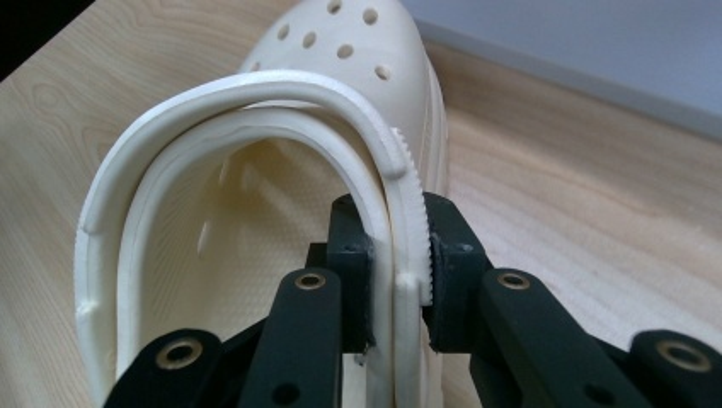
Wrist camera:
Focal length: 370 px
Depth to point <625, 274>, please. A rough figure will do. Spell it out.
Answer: Fourteen centimetres.
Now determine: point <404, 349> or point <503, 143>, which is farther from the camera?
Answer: Point <503, 143>.
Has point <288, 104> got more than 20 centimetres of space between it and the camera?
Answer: No.
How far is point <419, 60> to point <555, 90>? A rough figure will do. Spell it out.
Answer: Eight centimetres.
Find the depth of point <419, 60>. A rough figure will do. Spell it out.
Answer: Fifteen centimetres.
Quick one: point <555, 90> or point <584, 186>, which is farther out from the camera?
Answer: Point <555, 90>.
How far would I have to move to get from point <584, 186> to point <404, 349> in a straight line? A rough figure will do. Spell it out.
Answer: Twelve centimetres.
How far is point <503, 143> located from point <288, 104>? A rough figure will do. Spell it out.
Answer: Thirteen centimetres.
